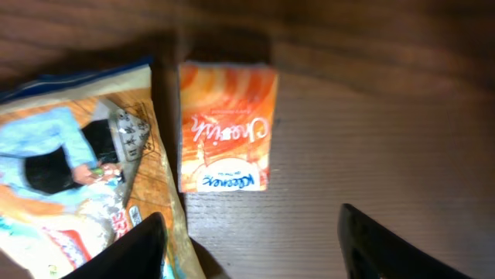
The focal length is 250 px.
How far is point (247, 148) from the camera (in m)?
0.139
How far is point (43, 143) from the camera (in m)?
0.113
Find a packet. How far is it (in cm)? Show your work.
Position in the image: (227, 91)
Endpoints: (228, 64), (228, 191)
Apparent span = 191 − 64 = 127 px
True span ≈ 7.0 cm
Depth = focal length × true span ÷ apparent span = 250 × 7.0 ÷ 127 = 13.8 cm
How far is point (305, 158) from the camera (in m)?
0.176
